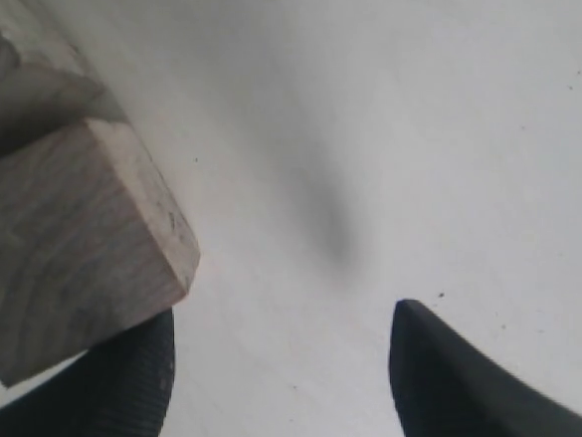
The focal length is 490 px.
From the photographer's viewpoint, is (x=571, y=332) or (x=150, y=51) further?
(x=571, y=332)

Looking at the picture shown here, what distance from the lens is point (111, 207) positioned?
3.68 inches

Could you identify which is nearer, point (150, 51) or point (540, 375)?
point (150, 51)

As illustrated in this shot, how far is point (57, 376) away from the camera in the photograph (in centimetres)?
8.2

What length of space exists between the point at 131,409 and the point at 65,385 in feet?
0.053

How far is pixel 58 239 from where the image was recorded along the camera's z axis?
0.305ft

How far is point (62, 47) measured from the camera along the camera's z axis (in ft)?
0.357

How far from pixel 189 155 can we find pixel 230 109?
0.054 feet

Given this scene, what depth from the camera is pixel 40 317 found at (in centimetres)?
9.5

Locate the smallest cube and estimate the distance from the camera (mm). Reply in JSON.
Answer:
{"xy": [59, 248], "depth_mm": 93}

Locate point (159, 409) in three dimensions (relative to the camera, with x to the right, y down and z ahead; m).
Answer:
(-0.029, 0.041, 0.108)

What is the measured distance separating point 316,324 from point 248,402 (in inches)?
1.20

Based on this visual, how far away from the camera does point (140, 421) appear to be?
0.314ft

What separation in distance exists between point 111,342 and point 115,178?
0.031 meters

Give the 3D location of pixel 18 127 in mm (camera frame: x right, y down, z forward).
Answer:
(-55, -18, 98)

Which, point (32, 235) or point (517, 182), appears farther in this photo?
point (517, 182)

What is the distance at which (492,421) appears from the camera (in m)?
0.072

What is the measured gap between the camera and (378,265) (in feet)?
0.471
